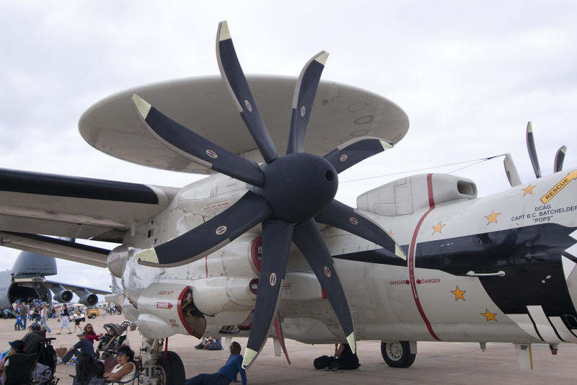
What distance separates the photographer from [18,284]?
3484cm

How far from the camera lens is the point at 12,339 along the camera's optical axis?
18.9 meters

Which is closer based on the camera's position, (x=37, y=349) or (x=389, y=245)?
(x=389, y=245)

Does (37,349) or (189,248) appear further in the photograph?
(37,349)

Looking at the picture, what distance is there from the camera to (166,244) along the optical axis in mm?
5410

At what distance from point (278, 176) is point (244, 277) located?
70.4 inches

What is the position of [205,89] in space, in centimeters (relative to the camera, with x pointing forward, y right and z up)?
(699, -121, 149)

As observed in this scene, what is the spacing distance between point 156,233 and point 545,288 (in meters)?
6.07

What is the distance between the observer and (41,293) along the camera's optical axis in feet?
121

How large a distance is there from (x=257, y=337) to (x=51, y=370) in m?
4.17

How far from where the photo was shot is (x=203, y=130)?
8.32 m

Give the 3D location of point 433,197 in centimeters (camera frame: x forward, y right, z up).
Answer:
(712, 214, -8)

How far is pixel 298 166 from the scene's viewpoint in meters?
5.71

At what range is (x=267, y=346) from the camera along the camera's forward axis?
1578 centimetres

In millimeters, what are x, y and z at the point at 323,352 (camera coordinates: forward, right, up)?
(14062, 1024, -4696)

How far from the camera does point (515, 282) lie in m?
5.63

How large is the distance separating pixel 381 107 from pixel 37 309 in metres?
24.5

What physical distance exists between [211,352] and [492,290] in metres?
10.8

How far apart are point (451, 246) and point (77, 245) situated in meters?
8.14

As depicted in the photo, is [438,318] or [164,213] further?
[164,213]

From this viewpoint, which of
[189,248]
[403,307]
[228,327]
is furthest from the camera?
[228,327]

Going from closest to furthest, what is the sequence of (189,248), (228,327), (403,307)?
(189,248)
(403,307)
(228,327)

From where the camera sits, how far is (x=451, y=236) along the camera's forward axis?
20.7 ft
